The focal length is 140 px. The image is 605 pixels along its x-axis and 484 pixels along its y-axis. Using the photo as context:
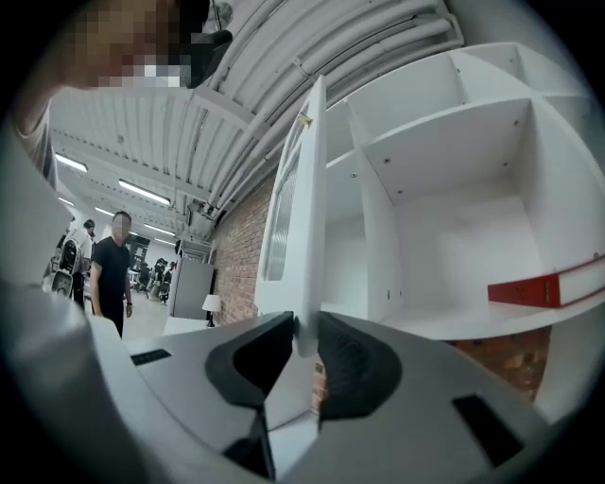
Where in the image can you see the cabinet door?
(299, 180)

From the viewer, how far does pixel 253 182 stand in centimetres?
176.7

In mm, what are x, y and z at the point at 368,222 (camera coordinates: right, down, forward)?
(86, -29, 187)

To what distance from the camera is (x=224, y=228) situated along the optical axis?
2395 millimetres

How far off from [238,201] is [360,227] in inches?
86.84

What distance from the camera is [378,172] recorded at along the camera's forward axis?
0.964 ft

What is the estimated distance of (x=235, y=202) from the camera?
7.515 feet

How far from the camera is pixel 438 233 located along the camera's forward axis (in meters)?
0.293

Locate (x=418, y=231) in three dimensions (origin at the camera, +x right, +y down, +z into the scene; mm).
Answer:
(309, -34, 333)

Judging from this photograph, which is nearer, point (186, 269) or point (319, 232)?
point (319, 232)

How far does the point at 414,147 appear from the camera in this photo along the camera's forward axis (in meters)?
0.213

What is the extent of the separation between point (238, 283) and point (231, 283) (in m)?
0.231

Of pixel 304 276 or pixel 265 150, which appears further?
pixel 265 150

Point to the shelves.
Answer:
(455,160)

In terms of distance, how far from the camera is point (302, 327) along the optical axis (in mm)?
107

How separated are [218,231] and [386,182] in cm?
324.5

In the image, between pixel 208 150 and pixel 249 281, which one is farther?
pixel 208 150

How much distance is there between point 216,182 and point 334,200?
1.927 m

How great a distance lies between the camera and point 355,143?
239 mm
